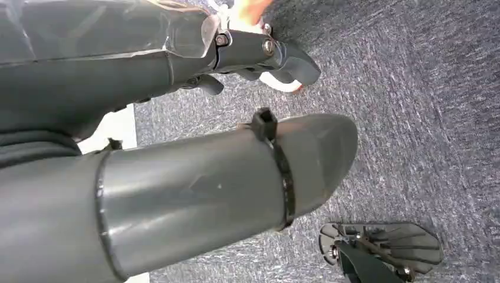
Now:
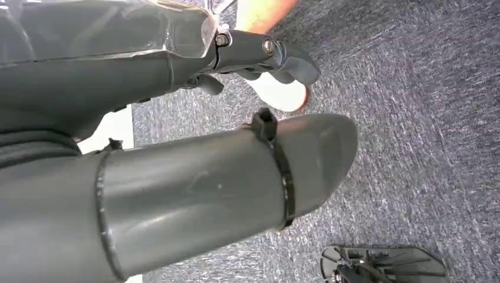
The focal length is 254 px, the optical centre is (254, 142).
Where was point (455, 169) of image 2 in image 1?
[452, 146]
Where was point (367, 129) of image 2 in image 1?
[365, 108]
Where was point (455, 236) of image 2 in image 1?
[450, 211]
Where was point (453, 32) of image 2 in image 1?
[456, 6]
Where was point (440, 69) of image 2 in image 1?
[441, 45]
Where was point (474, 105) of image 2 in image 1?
[474, 82]
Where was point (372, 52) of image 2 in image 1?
[372, 29]
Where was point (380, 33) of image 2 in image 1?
[381, 9]
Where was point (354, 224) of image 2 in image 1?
[352, 202]
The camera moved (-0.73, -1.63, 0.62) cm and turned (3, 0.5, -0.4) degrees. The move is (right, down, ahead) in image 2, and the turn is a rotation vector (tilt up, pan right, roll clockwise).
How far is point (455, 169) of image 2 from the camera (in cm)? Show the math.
In image 1: (452, 146)
Lens distortion: small
Corrected for the turn = (452, 146) rotated by (-3, -0.5, 0.4) degrees = (449, 161)
Disparity in y = 161 - 169 = -8 px, too small to triangulate
Estimated depth ≈ 47.5 cm
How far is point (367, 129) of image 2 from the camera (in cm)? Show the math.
In image 1: (365, 108)
Lens distortion: small
Corrected for the turn = (365, 108) rotated by (-3, -0.5, 0.4) degrees = (362, 122)
Disparity in y = 122 - 129 = -7 px, too small to triangulate
Estimated depth ≈ 57.9 cm
